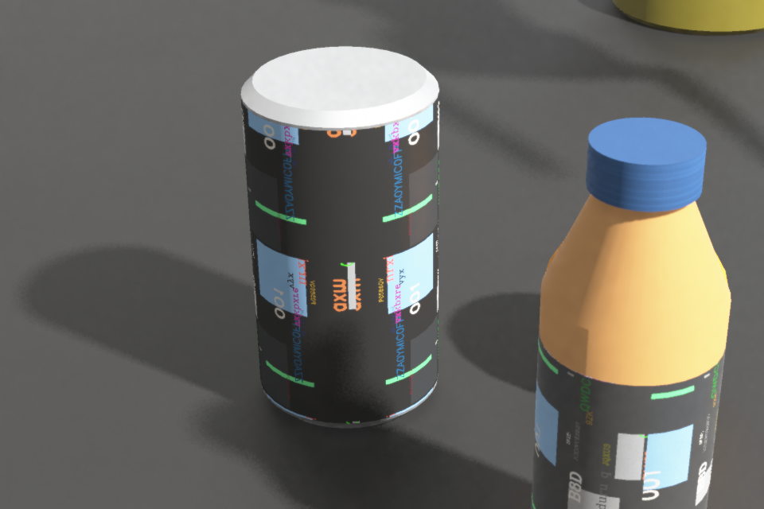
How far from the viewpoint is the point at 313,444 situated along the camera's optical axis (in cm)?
49.3

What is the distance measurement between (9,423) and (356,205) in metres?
0.157

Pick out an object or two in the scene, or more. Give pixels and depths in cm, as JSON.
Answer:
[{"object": "bottle", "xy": [632, 332], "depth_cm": 36.1}]

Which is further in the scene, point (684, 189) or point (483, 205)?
point (483, 205)

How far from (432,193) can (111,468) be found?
0.145 meters

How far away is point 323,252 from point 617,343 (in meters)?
0.130

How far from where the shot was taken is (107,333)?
56.0 centimetres

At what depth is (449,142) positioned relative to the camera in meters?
0.717

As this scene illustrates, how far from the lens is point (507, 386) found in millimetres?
522

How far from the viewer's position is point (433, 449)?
0.489m

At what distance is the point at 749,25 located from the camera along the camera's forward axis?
843 mm

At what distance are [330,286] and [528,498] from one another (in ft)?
0.314

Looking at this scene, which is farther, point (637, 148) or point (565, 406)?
point (565, 406)

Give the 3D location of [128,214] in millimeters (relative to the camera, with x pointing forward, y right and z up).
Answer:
(652, -117, 19)

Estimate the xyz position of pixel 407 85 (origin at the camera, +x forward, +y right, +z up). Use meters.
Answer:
(0.460, 0.008, 0.055)

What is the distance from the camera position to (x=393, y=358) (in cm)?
48.7

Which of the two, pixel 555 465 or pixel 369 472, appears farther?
pixel 369 472

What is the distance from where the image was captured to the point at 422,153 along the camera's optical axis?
0.461 metres
